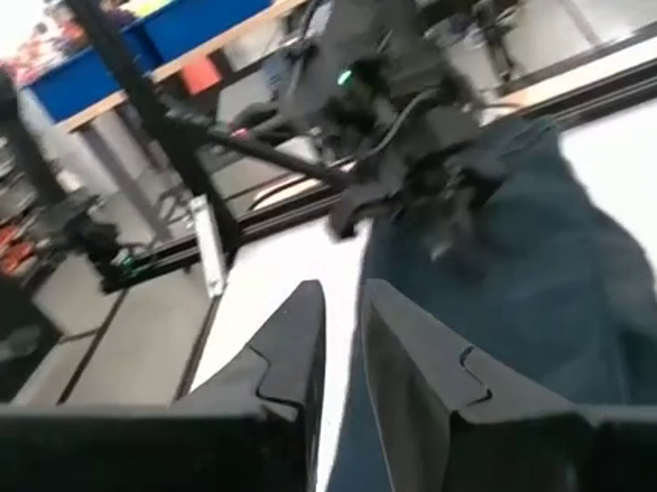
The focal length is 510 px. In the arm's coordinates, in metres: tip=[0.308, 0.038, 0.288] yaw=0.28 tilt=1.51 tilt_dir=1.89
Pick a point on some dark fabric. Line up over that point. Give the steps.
Dark fabric: at (559, 310)
Going straight down, the gripper lands: below the picture
Error right in the picture ≈ 0.098 m
Error up in the picture ≈ 0.219 m
Picture right, in the arm's axes = (cos(yaw), sin(yaw)) = (cos(0.28), sin(0.28)) = (0.961, 0.276)
Picture up, in the arm's axes = (-sin(yaw), cos(yaw)) = (-0.276, 0.961)
Move = error right × picture right + error up × picture up = 0.098 × (0.961, 0.276) + 0.219 × (-0.276, 0.961) = (0.034, 0.238) m
New position = tip + move = (0.308, 0.038) + (0.034, 0.238) = (0.342, 0.276) m
Distance to move = √(0.034² + 0.238²) = 0.240 m
Lined up already (within 0.02 m)? 0.240 ≥ 0.02, so no
